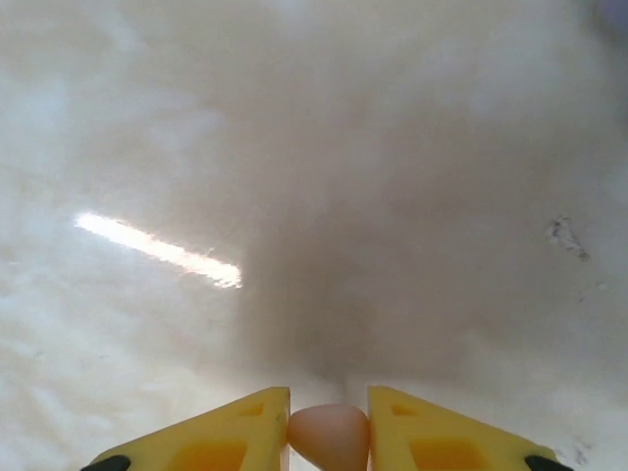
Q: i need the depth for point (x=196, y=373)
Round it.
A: 11 centimetres
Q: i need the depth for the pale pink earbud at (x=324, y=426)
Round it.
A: 9 centimetres
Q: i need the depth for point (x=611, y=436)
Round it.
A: 10 centimetres
